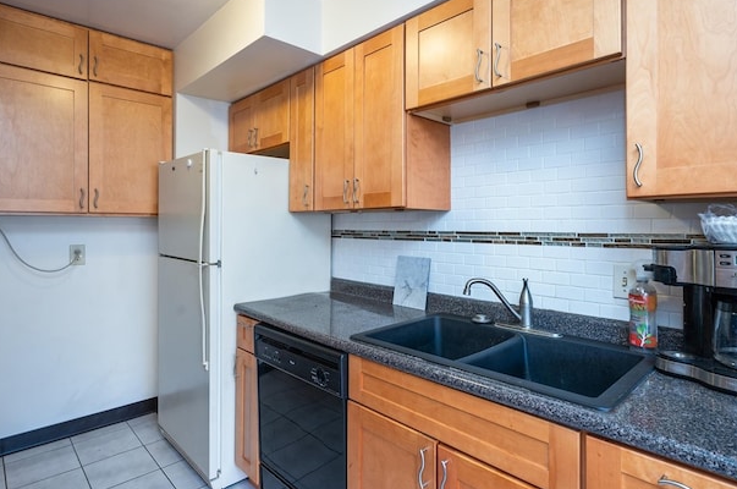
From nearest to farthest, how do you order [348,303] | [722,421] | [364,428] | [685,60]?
[722,421] → [685,60] → [364,428] → [348,303]

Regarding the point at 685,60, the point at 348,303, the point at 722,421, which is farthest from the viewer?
the point at 348,303

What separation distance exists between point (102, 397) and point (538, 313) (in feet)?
8.63

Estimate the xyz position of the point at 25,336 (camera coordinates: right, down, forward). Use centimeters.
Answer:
(-196, 53, 232)

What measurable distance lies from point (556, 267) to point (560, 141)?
1.56 feet

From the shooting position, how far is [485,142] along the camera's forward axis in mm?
1770

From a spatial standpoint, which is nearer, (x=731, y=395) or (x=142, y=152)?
(x=731, y=395)

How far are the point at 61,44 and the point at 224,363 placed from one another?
1.93 meters

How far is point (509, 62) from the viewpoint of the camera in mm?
1336

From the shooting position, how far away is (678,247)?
43.9 inches

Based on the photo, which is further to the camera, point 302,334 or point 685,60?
point 302,334

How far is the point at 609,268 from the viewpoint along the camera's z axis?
144cm

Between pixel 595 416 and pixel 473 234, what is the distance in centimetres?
103

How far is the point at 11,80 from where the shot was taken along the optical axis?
206 centimetres

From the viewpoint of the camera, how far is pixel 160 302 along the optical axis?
240 cm

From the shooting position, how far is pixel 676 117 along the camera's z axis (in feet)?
3.38

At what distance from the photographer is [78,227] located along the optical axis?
2469mm

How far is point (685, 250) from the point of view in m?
1.09

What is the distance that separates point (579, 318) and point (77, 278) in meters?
2.71

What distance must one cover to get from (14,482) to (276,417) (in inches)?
57.6

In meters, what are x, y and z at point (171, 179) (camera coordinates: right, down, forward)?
(-1.08, -0.36, 2.24)

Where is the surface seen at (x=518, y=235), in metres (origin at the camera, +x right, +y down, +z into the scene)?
(0.61, -0.04, 1.67)
